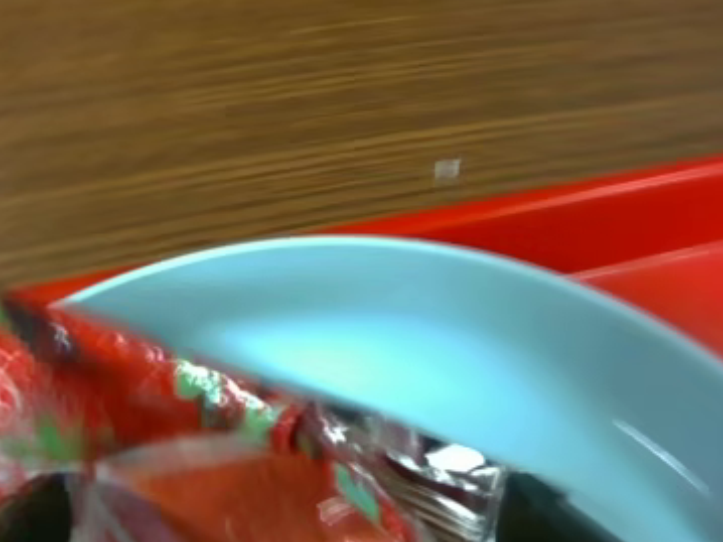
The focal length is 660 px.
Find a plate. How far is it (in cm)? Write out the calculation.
Location: (440, 333)
Endpoints: (500, 460), (581, 286)
Size in pixels = sqrt((581 - 500)^2 + (460 - 286)^2) = 192 px
Real size: about 3.3 cm
Depth = focal length * real size / size in pixels = 660 * 3.3 / 192 = 11.3 cm
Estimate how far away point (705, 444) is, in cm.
10.8
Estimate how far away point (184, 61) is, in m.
0.15
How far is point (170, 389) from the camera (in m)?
0.10
